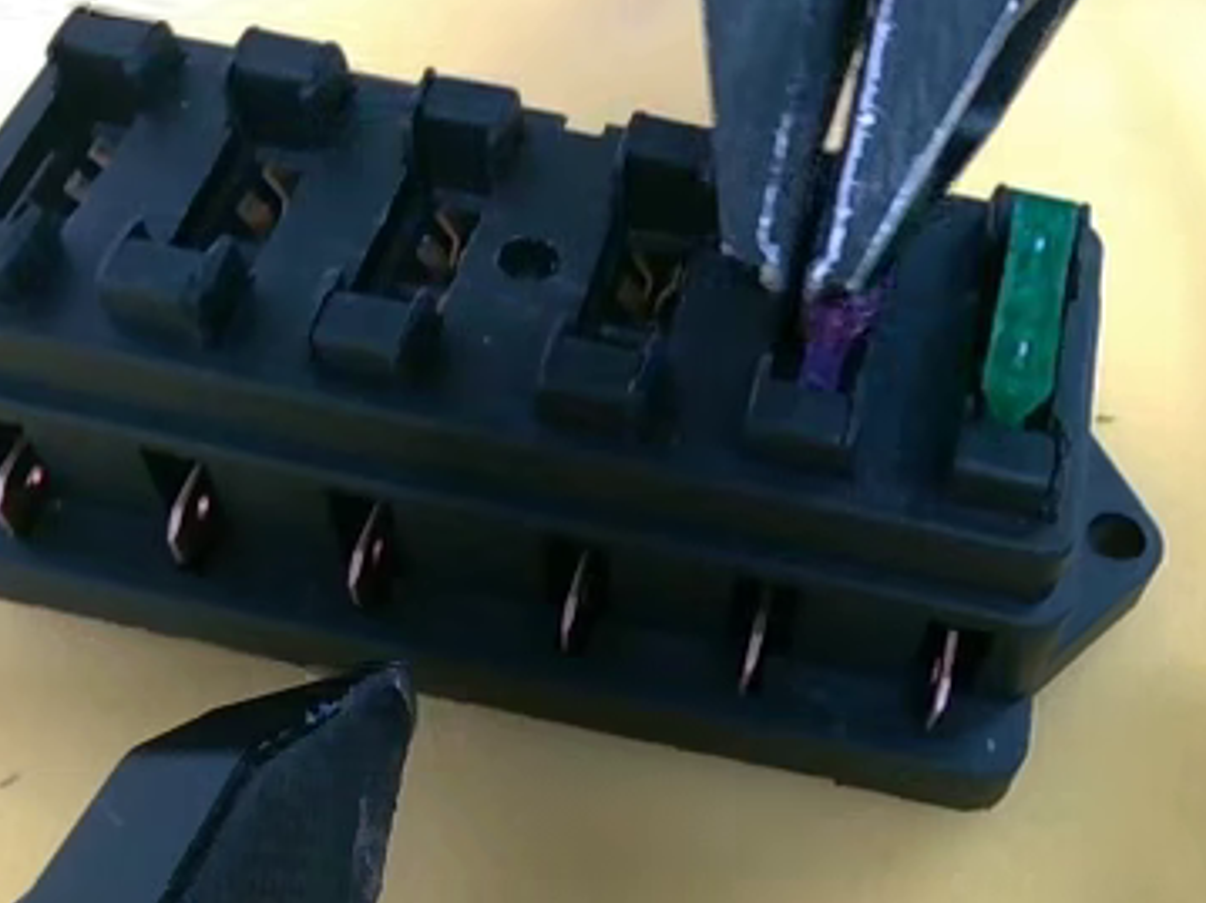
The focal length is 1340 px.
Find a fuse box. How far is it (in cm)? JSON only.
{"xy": [505, 441], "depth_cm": 9.8}
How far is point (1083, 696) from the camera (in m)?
0.12
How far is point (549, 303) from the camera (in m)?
0.10
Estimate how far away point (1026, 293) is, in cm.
9.8
